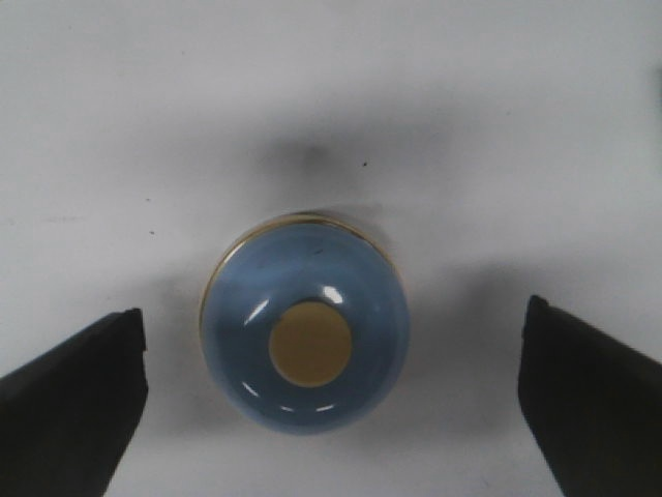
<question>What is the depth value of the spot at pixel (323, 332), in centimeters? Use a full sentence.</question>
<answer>Relative to the camera, the spot at pixel (323, 332) sits at a depth of 12.8 cm.</answer>
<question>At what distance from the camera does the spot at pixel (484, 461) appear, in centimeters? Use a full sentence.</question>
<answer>The z-distance from the camera to the spot at pixel (484, 461) is 17.5 cm.</answer>
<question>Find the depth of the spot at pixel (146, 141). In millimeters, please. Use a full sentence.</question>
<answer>The distance from the camera to the spot at pixel (146, 141) is 165 mm.</answer>
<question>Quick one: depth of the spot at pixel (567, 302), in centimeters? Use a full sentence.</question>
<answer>From where the picture was taken, the spot at pixel (567, 302) is about 17.6 cm away.</answer>
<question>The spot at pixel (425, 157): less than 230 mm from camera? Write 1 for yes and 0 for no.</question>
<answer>1</answer>
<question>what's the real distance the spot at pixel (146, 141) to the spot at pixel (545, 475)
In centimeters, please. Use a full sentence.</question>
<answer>Taking depth into account, the spot at pixel (146, 141) and the spot at pixel (545, 475) are 17.6 cm apart.</answer>
